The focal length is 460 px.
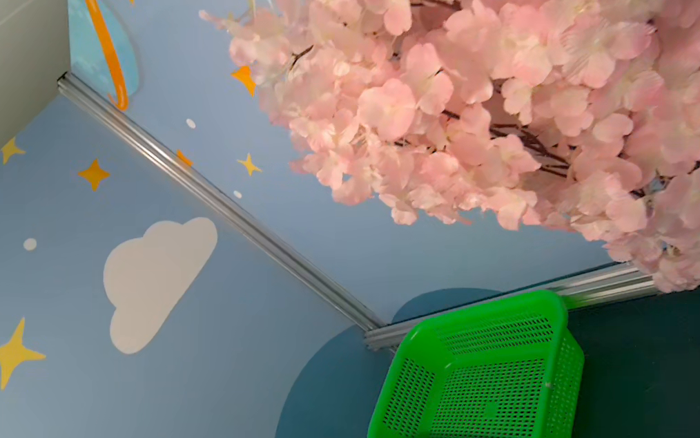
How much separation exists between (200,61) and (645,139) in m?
0.670

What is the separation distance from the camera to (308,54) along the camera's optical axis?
348mm

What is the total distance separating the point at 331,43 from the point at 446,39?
7.6 cm

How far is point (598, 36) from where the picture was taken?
259mm

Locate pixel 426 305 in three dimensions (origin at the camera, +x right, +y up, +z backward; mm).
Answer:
(166, -182, -1041)

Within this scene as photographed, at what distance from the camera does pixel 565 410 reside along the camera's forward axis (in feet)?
2.107

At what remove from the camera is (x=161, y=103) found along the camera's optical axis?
3.063ft

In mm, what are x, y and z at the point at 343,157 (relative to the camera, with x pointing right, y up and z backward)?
(-7, 46, -388)

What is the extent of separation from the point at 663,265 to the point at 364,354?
89.6cm

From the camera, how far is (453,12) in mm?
318

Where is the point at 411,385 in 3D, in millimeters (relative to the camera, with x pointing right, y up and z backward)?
(127, -327, -963)

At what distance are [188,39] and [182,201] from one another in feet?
1.348

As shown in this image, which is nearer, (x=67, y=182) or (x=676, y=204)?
(x=676, y=204)

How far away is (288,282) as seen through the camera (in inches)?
45.70

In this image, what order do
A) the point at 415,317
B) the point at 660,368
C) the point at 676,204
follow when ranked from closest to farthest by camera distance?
the point at 676,204 → the point at 660,368 → the point at 415,317

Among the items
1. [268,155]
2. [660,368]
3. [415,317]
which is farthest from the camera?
[415,317]

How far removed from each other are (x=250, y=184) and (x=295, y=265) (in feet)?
0.798

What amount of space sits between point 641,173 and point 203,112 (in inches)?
29.54

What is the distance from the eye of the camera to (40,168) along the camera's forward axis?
3.058 ft

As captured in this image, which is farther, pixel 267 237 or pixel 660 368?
pixel 267 237

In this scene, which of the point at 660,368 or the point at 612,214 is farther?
the point at 660,368

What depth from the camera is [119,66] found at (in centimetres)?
89.9

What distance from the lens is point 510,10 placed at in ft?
0.954
